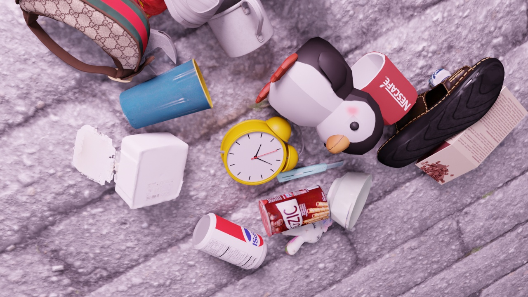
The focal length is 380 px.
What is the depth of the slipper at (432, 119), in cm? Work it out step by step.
Opposite edges: (377, 155), (504, 71)
Physical span across the view ≈ 28.4 cm
Span in pixels = √((504 - 377)² + (155 - 71)²) = 152 px
Depth = focal length × physical span / span in pixels = 380 × 28.4 / 152 = 71.0 cm
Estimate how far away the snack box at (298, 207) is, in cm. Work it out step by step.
Opposite edges: (261, 218), (327, 201)
Physical span across the view ≈ 13.0 cm
Span in pixels = √((327 - 261)² + (218 - 201)²) = 68 px
Depth = focal length × physical span / span in pixels = 380 × 13.0 / 68 = 72.6 cm
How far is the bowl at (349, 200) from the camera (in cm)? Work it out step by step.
Opposite edges: (366, 173), (343, 227)
Physical span across the view ≈ 11.4 cm
Span in pixels = √((366 - 343)² + (227 - 173)²) = 59 px
Depth = focal length × physical span / span in pixels = 380 × 11.4 / 59 = 73.4 cm
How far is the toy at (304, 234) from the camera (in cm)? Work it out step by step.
Opposite edges: (282, 234), (331, 219)
Physical span across the view ≈ 10.6 cm
Span in pixels = √((331 - 282)² + (234 - 219)²) = 51 px
Depth = focal length × physical span / span in pixels = 380 × 10.6 / 51 = 79.0 cm
